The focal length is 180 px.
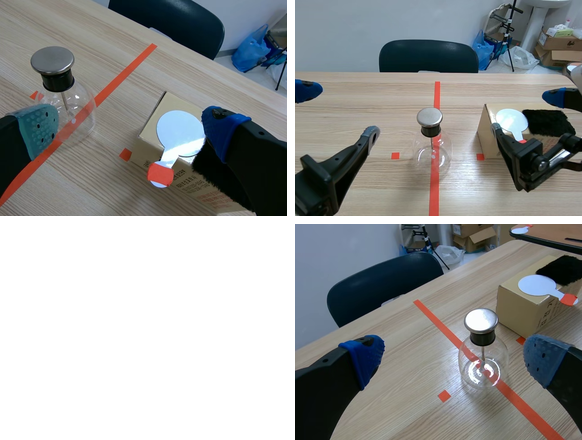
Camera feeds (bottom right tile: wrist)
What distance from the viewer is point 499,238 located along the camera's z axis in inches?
79.38

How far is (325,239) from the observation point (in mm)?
1089

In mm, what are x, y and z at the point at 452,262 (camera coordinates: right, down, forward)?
(145, -861, 2089)

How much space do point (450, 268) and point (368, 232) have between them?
38.44 inches

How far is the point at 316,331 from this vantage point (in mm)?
1215

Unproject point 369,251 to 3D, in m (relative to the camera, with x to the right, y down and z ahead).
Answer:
(-0.583, -0.693, 1.439)

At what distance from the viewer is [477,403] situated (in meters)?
0.33

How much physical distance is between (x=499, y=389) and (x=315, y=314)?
1.29 m

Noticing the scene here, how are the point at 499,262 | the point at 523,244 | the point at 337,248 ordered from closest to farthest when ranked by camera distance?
1. the point at 499,262
2. the point at 523,244
3. the point at 337,248

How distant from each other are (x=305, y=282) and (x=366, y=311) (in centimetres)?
74.2

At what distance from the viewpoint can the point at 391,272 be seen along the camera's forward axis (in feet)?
2.11

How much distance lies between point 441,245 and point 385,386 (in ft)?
6.73

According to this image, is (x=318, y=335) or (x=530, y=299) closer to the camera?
(x=530, y=299)

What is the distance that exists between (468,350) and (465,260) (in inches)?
82.15

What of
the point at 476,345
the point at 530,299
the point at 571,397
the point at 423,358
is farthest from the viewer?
the point at 423,358

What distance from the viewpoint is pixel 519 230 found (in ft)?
2.57

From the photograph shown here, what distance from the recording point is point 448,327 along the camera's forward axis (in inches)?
18.67

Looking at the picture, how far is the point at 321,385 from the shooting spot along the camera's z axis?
70mm

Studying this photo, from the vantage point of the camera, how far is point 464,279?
61.2 centimetres

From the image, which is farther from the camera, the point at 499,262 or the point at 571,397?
the point at 499,262

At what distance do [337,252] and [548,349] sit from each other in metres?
1.43

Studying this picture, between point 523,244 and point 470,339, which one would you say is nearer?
point 470,339

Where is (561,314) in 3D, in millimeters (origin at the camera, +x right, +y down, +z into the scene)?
(304, -53, 434)
